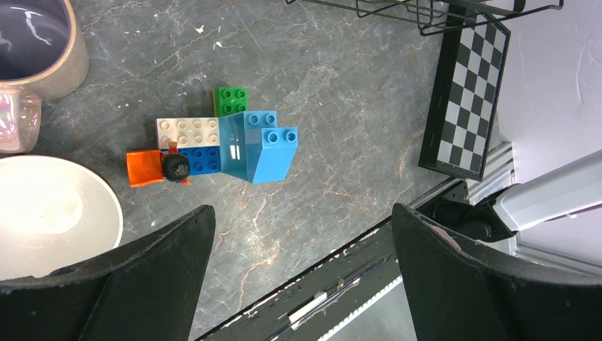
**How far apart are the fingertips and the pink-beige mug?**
204 millimetres from the fingertips.

